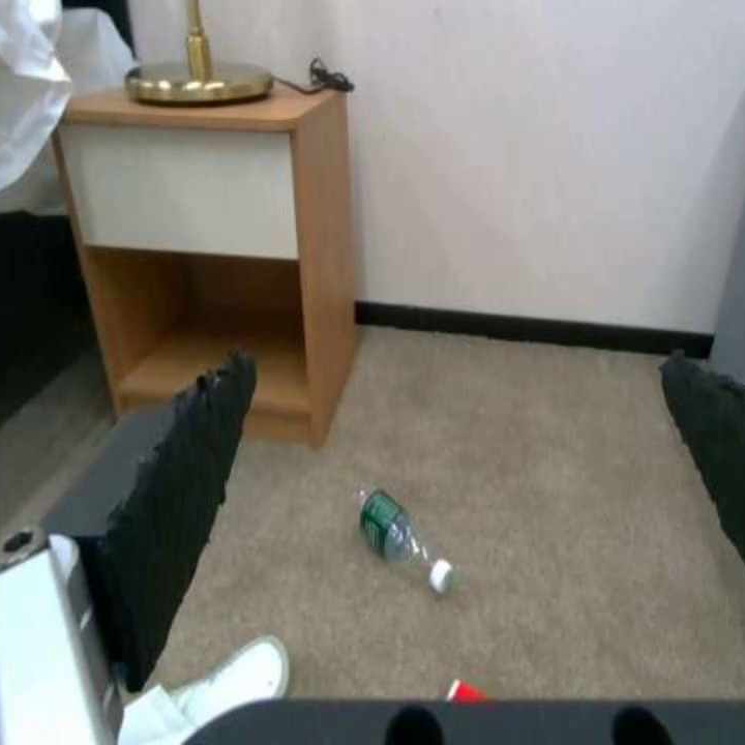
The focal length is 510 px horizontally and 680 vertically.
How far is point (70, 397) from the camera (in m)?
1.007
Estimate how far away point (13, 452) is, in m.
0.887
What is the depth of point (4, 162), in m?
0.661
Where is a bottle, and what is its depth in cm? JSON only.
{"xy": [400, 526], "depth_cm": 72.9}
